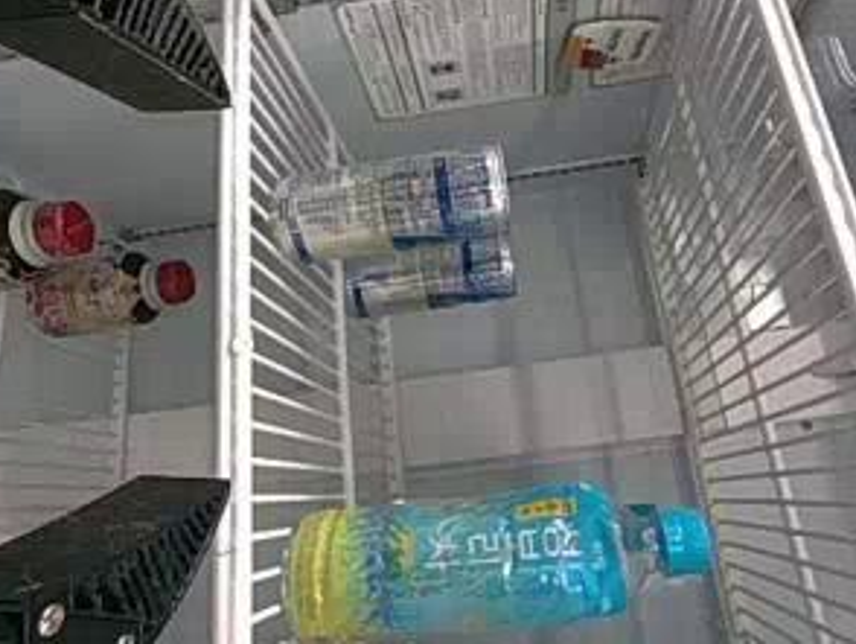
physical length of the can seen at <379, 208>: 132 mm
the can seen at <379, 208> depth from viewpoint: 350 mm
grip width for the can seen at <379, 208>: 51 mm
